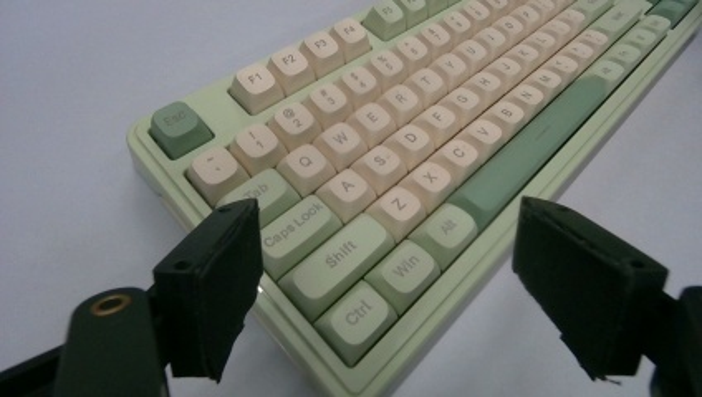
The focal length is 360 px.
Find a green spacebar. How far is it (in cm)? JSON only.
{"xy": [494, 186], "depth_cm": 14.7}
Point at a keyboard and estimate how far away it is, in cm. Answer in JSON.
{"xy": [434, 111], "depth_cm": 16.5}
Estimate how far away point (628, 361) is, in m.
0.066
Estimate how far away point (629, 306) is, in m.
0.063
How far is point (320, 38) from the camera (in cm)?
17.3
